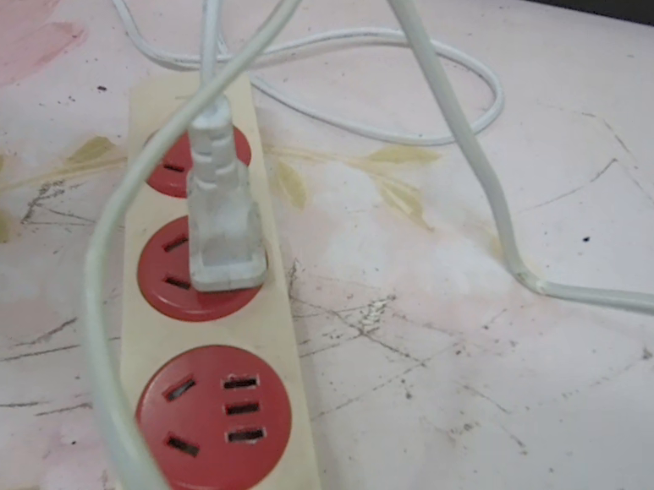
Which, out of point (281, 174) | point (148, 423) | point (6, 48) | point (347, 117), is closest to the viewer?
point (148, 423)

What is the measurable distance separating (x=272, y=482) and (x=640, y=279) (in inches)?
5.79

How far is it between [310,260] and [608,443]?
0.103 m

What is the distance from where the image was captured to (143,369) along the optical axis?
0.136 metres

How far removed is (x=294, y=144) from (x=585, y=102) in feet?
0.415

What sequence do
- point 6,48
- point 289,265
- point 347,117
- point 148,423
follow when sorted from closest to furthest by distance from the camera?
1. point 148,423
2. point 289,265
3. point 347,117
4. point 6,48

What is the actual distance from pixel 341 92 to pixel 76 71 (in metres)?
0.128

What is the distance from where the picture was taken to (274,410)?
13.0 centimetres

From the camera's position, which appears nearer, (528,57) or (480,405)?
(480,405)

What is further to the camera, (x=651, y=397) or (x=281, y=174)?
(x=281, y=174)

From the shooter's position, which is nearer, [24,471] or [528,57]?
[24,471]

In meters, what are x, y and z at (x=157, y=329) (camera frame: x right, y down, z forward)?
(-0.045, 0.021, 0.144)

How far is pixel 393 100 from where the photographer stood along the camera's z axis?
10.39 inches

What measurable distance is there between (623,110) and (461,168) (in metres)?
0.080

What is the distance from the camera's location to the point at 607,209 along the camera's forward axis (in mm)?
225

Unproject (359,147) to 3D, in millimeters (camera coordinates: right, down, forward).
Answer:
(11, -36, 243)

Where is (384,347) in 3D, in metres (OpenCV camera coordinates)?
(0.017, 0.031, 0.180)

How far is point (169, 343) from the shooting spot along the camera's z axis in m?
0.141

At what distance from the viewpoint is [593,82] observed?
10.91 inches

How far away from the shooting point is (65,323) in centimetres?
17.8

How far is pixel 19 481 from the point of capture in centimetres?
14.3

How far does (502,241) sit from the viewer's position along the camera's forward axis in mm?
208

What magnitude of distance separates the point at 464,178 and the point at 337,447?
118 mm
